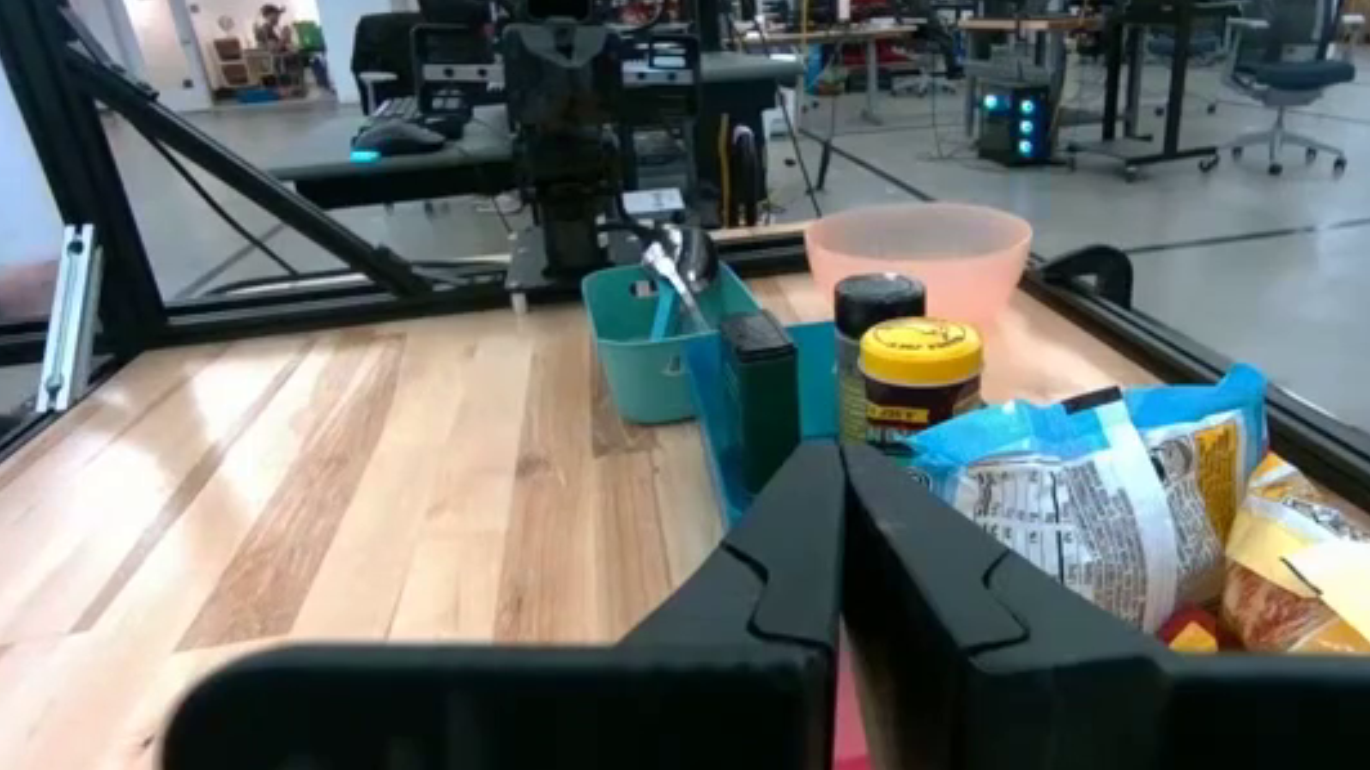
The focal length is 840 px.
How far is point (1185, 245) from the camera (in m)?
3.620
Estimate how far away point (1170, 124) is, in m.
4.868
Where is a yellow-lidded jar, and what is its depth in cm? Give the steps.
Pixel: (920, 354)
Edges: (867, 384), (980, 375)
Span in pixels = √((980 − 867)² + (384 − 375)²) = 113 px
Physical span ≈ 4.4 cm
Distance = focal length × physical span ÷ span in pixels = 840 × 4.4 ÷ 113 = 32.7 cm
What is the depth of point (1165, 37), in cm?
537.4
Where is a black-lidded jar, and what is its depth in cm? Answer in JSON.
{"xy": [879, 297], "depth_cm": 39.4}
